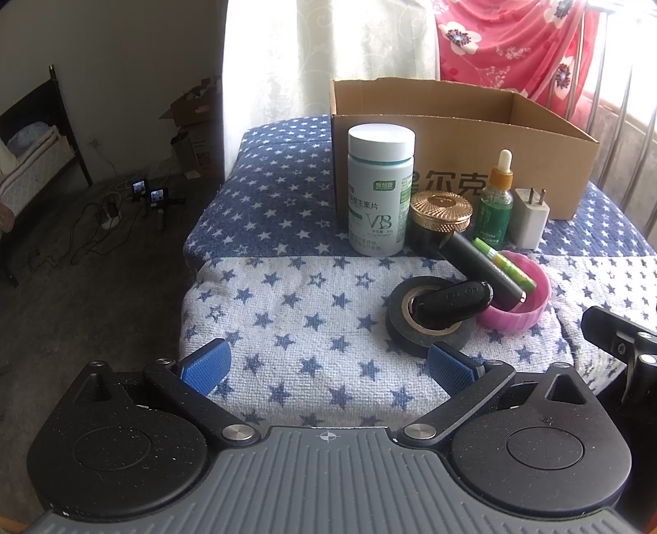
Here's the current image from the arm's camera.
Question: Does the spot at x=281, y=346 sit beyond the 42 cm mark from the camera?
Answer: no

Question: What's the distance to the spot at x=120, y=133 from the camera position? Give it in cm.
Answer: It's about 147.2 cm away.

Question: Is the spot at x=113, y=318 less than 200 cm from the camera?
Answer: yes

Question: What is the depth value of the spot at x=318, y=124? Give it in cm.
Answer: I'd estimate 53.1 cm.

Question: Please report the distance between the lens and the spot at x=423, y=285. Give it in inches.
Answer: Around 8.3 in.

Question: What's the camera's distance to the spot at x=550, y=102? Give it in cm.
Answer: Roughly 99.4 cm.

